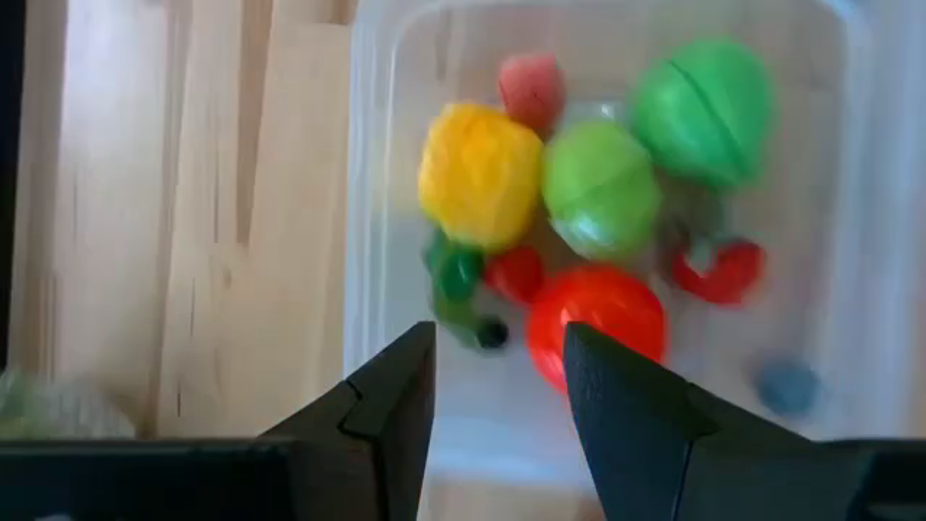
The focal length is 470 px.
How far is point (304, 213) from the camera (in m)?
0.23
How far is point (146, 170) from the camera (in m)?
0.24
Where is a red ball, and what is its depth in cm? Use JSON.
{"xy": [531, 84], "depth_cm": 19.1}
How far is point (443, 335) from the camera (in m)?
0.23
